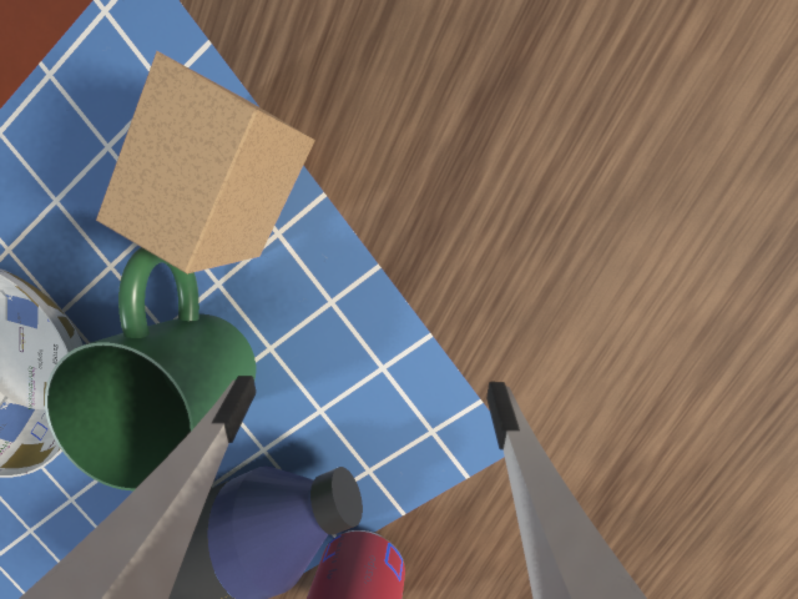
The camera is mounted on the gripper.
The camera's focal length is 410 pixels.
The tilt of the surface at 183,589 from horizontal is 8°.
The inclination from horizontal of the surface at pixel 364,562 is 90°.
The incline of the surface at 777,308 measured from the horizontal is 0°.
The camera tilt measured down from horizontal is 76°.
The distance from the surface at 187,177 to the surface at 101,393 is 5 in.
